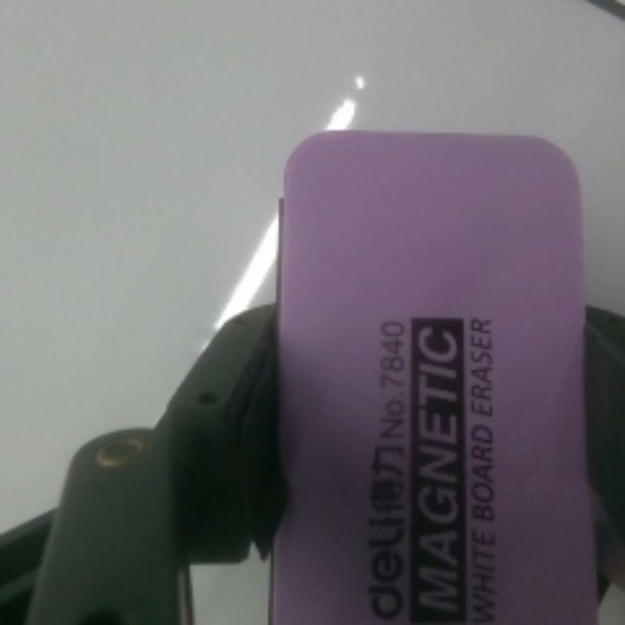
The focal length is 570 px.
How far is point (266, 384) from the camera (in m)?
0.077
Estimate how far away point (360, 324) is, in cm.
8.1
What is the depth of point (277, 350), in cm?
8.4
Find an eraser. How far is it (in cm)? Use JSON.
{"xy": [436, 527], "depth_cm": 7.8}
